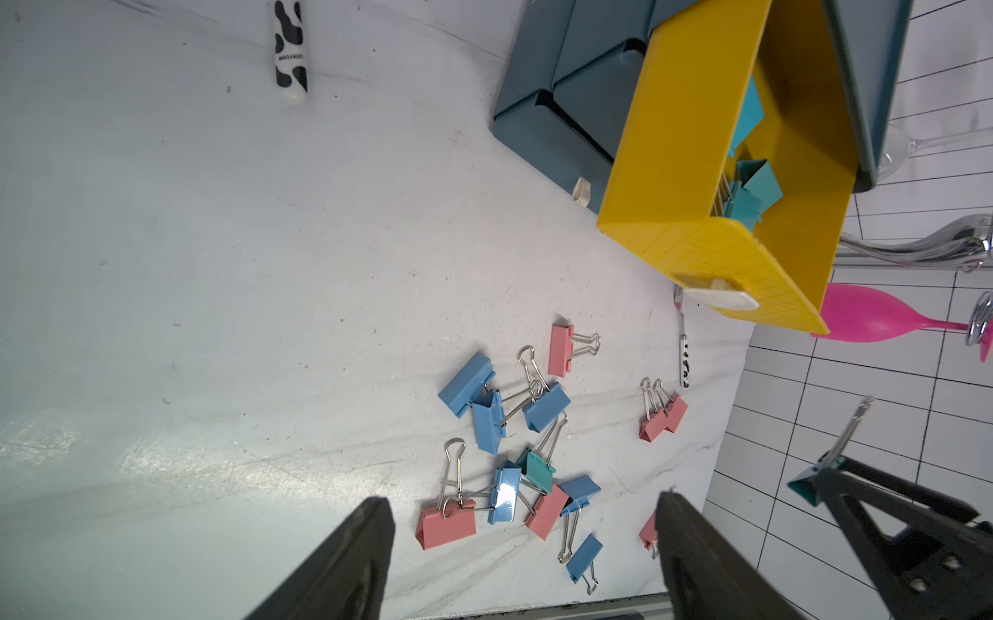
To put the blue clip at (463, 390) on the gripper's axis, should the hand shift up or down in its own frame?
down

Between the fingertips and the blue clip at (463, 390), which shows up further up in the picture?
the blue clip at (463, 390)

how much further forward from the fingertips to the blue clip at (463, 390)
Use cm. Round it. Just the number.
18

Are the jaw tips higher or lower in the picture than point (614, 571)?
higher

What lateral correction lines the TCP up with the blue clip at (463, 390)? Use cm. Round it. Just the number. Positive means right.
-4

